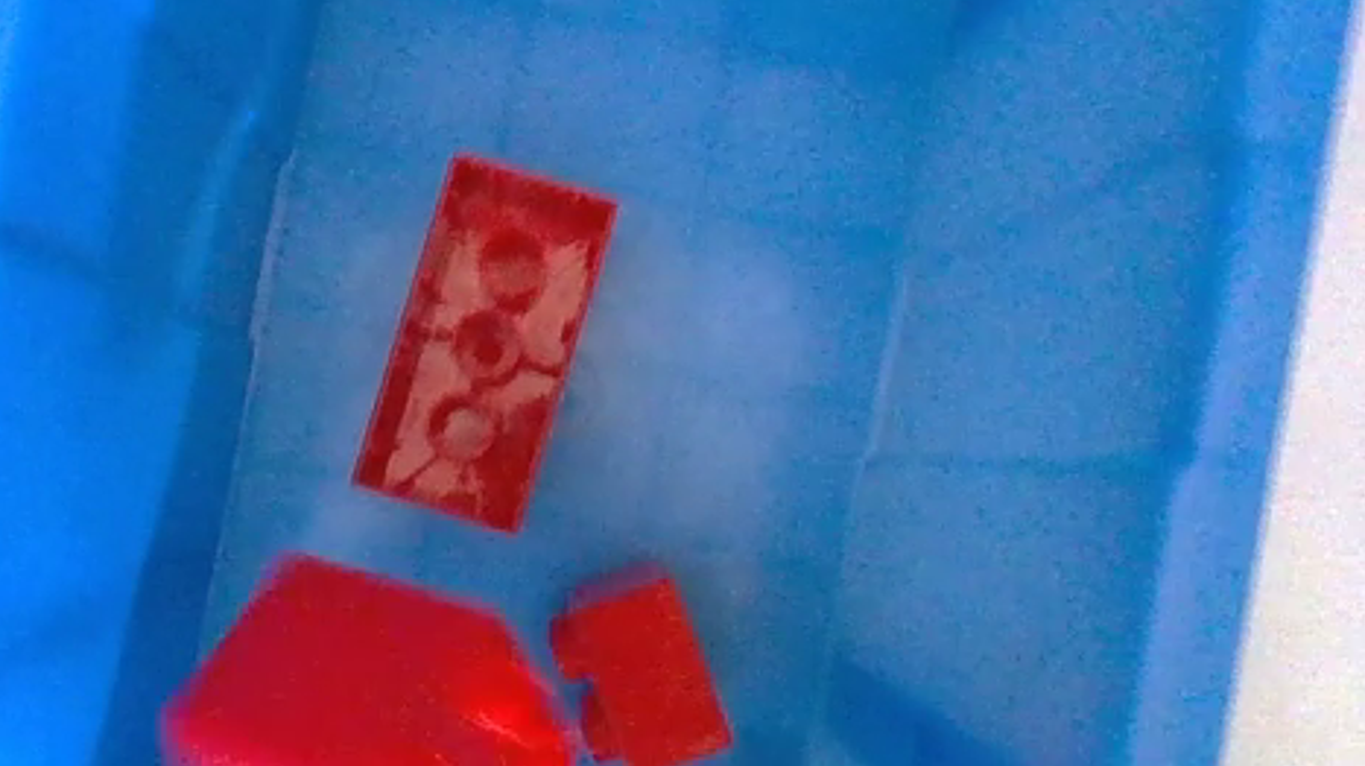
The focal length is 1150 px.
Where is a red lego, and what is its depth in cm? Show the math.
Position in the image: (512, 255)
Opposite edges: (434, 506), (535, 180)
Apparent size = √((535 − 434)² + (506 − 180)²) = 341 px
Physical size ≈ 6.0 cm
Distance = focal length × physical size / apparent size = 1150 × 6.0 / 341 = 20.2 cm
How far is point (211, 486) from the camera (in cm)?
22.2
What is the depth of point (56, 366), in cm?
14.9
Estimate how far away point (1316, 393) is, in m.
0.233
